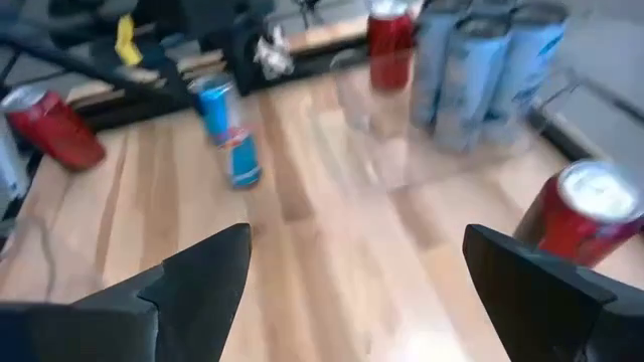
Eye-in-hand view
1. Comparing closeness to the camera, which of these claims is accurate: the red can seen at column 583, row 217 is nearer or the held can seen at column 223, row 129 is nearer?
the red can is nearer
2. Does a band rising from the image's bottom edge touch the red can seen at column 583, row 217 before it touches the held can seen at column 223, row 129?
yes
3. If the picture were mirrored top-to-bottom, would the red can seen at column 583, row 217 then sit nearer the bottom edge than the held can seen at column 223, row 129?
no
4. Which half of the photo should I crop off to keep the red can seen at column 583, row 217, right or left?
left
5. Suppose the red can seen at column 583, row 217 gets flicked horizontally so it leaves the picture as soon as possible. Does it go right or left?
right
